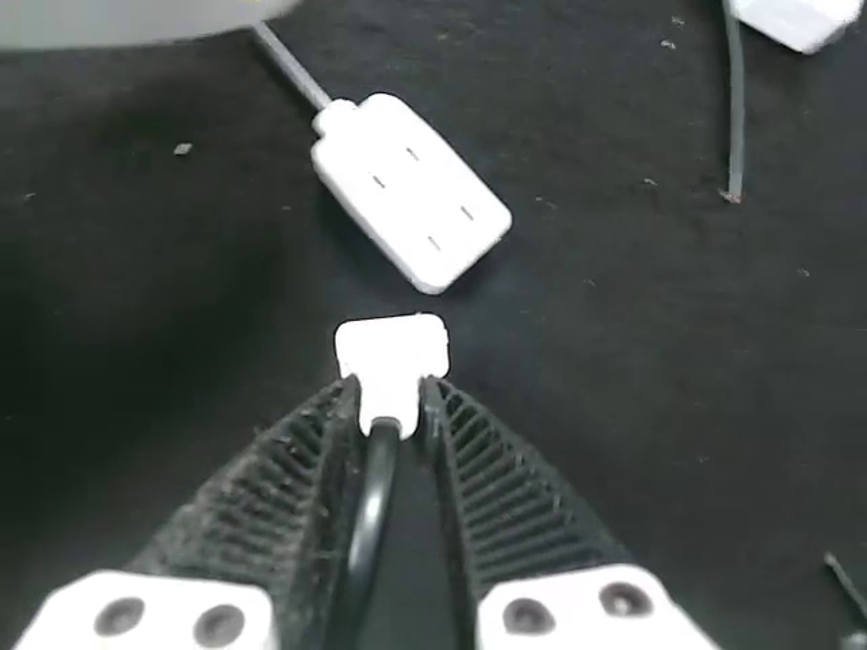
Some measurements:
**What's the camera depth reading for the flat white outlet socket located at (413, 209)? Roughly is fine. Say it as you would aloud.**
One hundred sixty-one millimetres.

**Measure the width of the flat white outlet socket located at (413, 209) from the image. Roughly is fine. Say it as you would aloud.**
Thirty-two millimetres.

